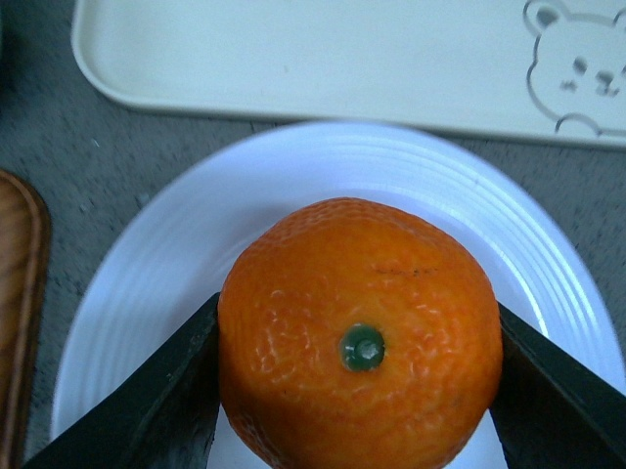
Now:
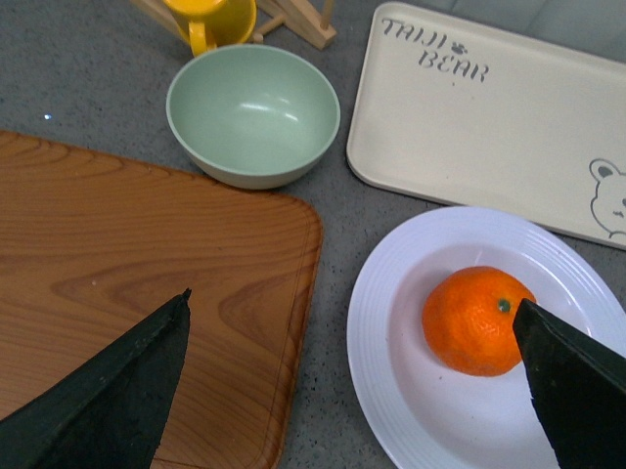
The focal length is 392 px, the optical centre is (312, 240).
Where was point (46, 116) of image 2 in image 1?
out of view
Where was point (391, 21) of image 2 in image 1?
out of view
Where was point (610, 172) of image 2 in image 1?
[556, 17]
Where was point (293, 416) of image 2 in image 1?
out of view
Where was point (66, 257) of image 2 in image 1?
out of view
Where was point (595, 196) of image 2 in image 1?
[533, 62]
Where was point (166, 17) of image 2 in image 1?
out of view
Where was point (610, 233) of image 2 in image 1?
[558, 120]
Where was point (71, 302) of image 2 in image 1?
out of view
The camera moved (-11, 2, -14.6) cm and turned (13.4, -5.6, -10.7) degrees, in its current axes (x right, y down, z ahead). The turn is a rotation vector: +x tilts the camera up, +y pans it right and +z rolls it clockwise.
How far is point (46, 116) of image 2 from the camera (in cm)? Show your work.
Same point in image 1: out of view, so can't triangulate
Estimated depth ≈ 34.4 cm
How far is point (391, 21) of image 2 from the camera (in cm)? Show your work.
Same point in image 1: out of view, so can't triangulate
Estimated depth ≈ 47.8 cm
